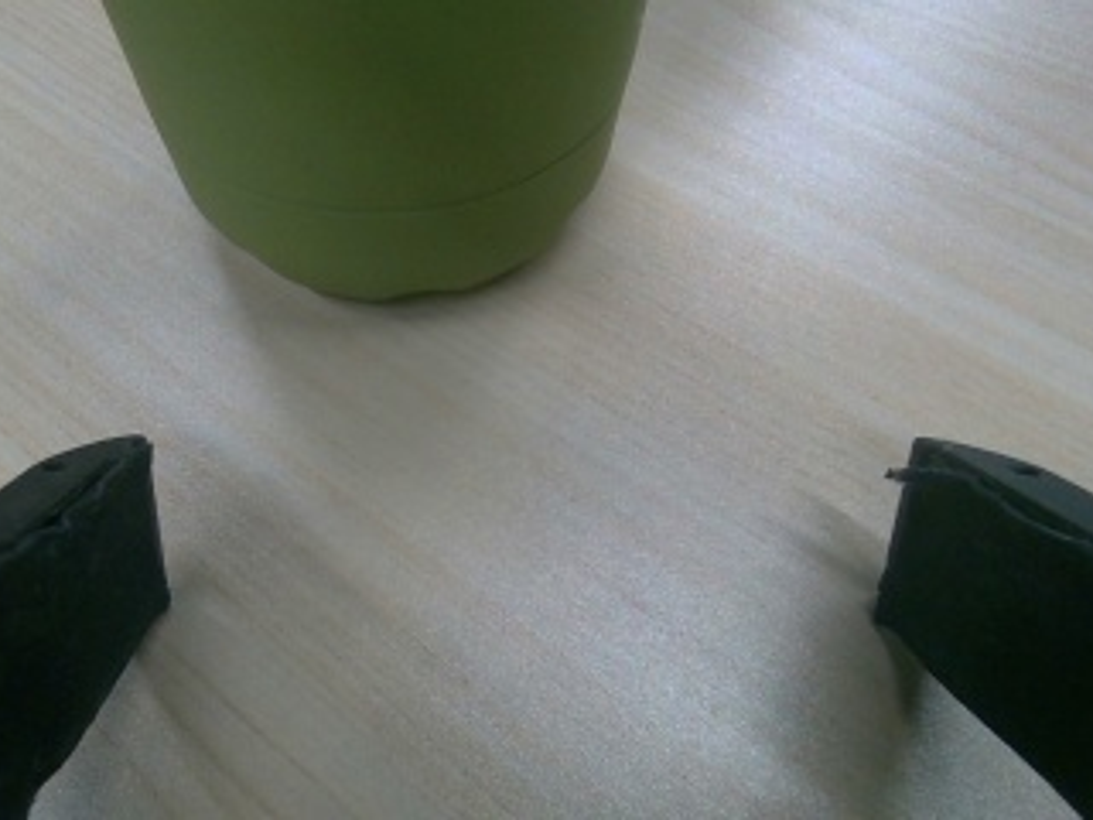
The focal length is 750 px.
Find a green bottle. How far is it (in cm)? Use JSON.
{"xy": [387, 128], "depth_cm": 8.0}
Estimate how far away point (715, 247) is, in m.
0.12
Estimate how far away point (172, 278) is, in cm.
12.1
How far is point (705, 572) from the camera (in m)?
0.10
